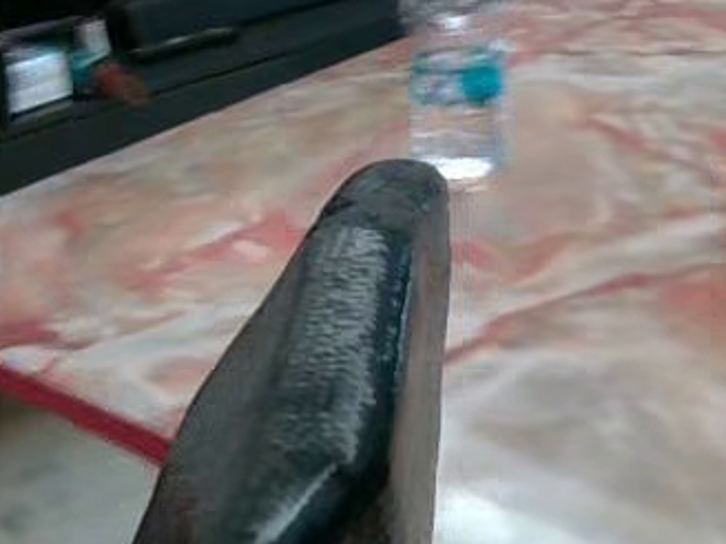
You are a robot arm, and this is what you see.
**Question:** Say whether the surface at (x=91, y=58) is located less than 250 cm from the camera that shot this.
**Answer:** Yep.

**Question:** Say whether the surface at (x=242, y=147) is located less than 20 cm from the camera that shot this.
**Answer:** Nope.

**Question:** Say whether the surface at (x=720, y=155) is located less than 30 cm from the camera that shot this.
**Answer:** Nope.

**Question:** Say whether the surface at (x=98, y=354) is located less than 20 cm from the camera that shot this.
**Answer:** Nope.

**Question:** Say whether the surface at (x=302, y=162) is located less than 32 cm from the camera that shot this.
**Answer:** Nope.

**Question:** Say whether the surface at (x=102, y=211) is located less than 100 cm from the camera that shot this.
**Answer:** Yep.

